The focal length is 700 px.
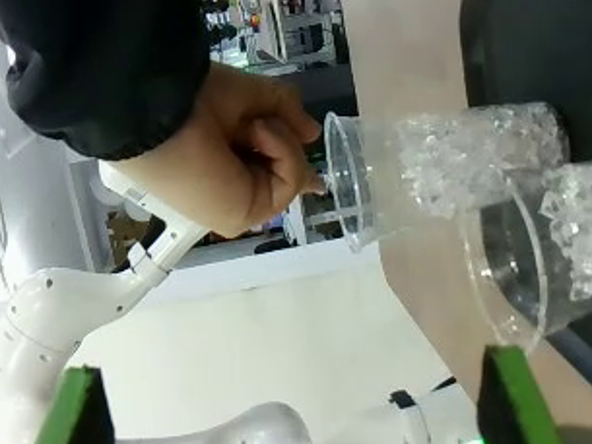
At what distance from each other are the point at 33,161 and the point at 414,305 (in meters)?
4.460

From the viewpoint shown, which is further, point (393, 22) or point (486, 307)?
point (393, 22)

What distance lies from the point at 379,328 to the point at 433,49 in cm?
147.2

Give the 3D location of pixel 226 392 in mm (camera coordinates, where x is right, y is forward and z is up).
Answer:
(-201, 2013, -507)

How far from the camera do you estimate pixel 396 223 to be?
1.380 feet

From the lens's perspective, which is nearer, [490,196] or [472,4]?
[490,196]

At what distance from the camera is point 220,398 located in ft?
6.622

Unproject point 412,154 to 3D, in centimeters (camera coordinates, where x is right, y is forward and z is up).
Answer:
(7.0, 41.4, 4.0)

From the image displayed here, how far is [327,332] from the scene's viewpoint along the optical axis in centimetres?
199.9

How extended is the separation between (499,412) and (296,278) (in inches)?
71.20

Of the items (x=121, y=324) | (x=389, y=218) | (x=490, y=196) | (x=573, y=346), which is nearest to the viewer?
(x=490, y=196)

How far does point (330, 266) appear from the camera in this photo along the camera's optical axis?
6.441 ft

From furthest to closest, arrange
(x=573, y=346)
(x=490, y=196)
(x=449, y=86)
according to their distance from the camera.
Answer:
(x=449, y=86)
(x=573, y=346)
(x=490, y=196)

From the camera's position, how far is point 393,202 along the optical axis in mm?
417

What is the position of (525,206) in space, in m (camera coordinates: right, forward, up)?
(0.096, 0.283, 0.005)

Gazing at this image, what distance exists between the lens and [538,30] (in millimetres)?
434

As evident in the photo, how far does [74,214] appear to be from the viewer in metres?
5.709

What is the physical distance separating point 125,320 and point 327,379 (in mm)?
621

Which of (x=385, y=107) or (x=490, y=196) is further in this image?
(x=385, y=107)

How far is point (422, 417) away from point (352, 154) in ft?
1.987

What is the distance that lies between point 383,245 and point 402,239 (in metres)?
0.116

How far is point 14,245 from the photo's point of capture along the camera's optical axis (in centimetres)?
425.7

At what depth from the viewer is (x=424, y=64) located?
2.231 feet
